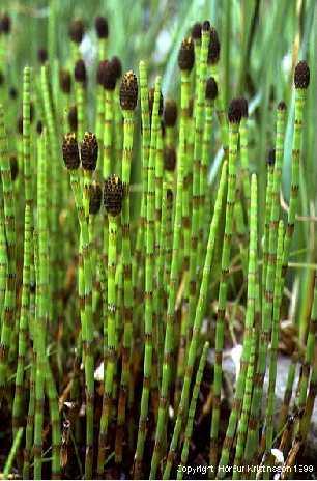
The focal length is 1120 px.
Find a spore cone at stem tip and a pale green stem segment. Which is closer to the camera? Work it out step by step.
Spore cone at stem tip: pixel (113, 195), depth ≈ 49.7 cm
Pale green stem segment: pixel (172, 280), depth ≈ 54.8 cm
Comparison: 49.7 < 54.8
Closer: spore cone at stem tip
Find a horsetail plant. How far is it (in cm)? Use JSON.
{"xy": [128, 139], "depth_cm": 52.5}
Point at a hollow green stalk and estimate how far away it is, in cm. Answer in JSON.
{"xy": [149, 282], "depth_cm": 52.9}
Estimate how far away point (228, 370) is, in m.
0.671
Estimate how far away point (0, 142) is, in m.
0.533
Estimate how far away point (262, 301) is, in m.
0.530
